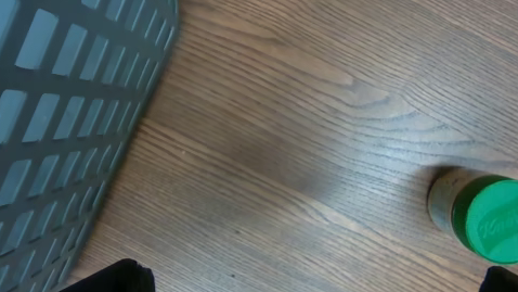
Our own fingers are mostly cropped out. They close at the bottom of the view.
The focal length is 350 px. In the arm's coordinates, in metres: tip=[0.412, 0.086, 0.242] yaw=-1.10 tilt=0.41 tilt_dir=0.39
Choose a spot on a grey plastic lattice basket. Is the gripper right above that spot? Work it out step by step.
Grey plastic lattice basket: at (70, 21)
Going straight down, the gripper lands at: (302, 179)
Gap right in the image ≈ -0.112 m
Gap up in the image ≈ 0.094 m
Image right, in the arm's axes = (cos(yaw), sin(yaw)) = (cos(-1.10), sin(-1.10)) = (0.454, -0.891)
Image up, in the arm's axes = (-sin(yaw), cos(yaw)) = (0.891, 0.454)
Move = gap right × image right + gap up × image up = -0.112 × (0.454, -0.891) + 0.094 × (0.891, 0.454) = (0.033, 0.142) m
Goal = tip + move = (0.412, 0.086) + (0.033, 0.142) = (0.445, 0.228) m
Distance to move = √(0.033² + 0.142²) = 0.146 m
Lined up (within 0.02 m)? 0.146 ≥ 0.02, so no
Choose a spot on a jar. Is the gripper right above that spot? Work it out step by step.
Jar: at (488, 208)
Going straight down, the gripper lands at: (302, 179)
Gap right in the image ≈ 0.139 m
Gap up in the image ≈ -0.011 m
Image right, in the arm's axes = (cos(yaw), sin(yaw)) = (cos(-1.10), sin(-1.10)) = (0.454, -0.891)
Image up, in the arm's axes = (-sin(yaw), cos(yaw)) = (0.891, 0.454)
Move = gap right × image right + gap up × image up = 0.139 × (0.454, -0.891) + (-0.011) × (0.891, 0.454) = (0.053, -0.129) m
Goal = tip + move = (0.412, 0.086) + (0.053, -0.129) = (0.465, -0.043) m
Distance to move = √(0.053² + (-0.129)²) = 0.139 m
Lined up (within 0.02 m)? 0.139 ≥ 0.02, so no
